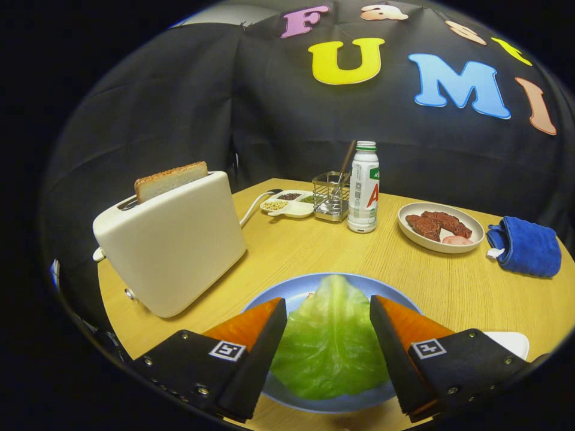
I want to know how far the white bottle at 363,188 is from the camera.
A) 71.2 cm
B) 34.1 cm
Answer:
B) 34.1 cm
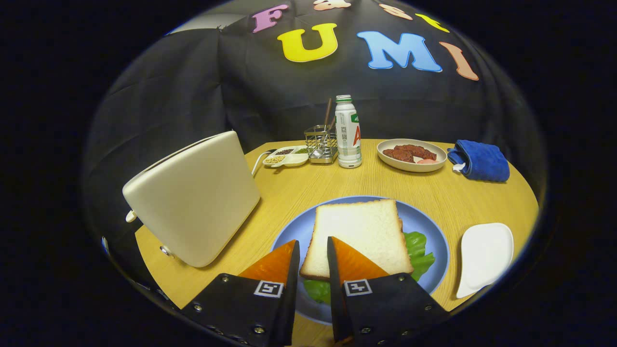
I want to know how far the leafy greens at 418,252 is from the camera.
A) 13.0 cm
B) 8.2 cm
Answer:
A) 13.0 cm
